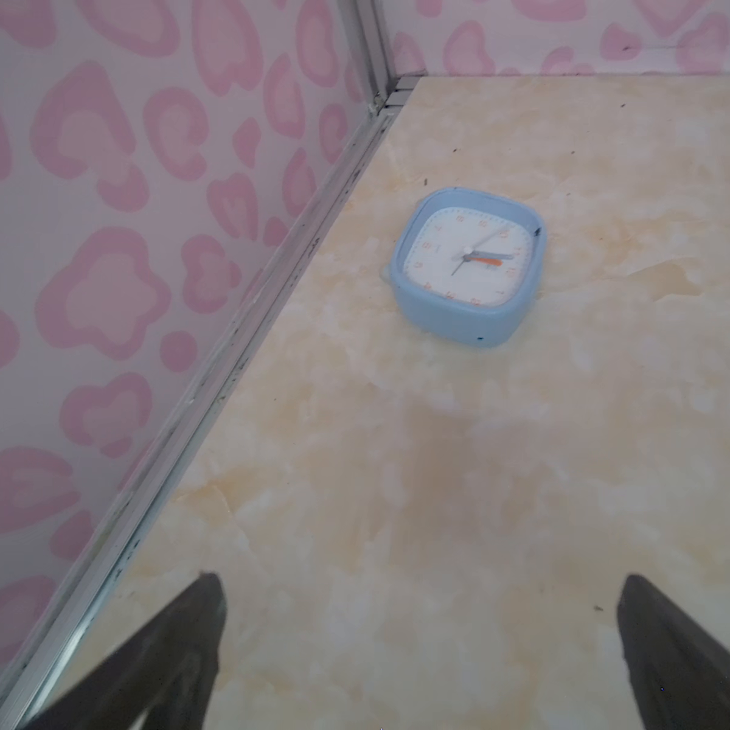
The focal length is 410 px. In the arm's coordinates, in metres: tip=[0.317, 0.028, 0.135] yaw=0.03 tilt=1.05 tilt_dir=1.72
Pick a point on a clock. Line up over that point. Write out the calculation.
Clock: at (464, 266)
Spot straight below the gripper: (464, 624)
Gap right in the picture ≈ 0.015 m
Gap up in the picture ≈ 0.180 m
Picture right, in the arm's axes = (cos(yaw), sin(yaw)) = (cos(0.03), sin(0.03)) = (1.000, 0.030)
Picture up, in the arm's axes = (-sin(yaw), cos(yaw)) = (-0.030, 1.000)
Move = gap right × picture right + gap up × picture up = 0.015 × (1.000, 0.030) + 0.180 × (-0.030, 1.000) = (0.010, 0.180) m
New position = tip + move = (0.317, 0.028) + (0.010, 0.180) = (0.327, 0.208) m
Distance to move = √(0.010² + 0.180²) = 0.180 m
Already lined up (within 0.02 m)? 0.180 ≥ 0.02, so no
